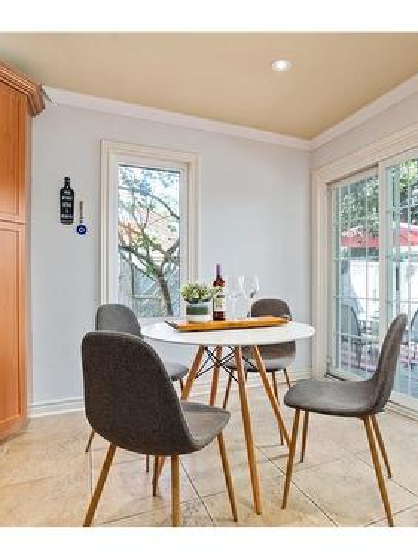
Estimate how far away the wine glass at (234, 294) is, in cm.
196.4
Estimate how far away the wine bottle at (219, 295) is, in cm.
189.0
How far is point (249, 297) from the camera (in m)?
1.929
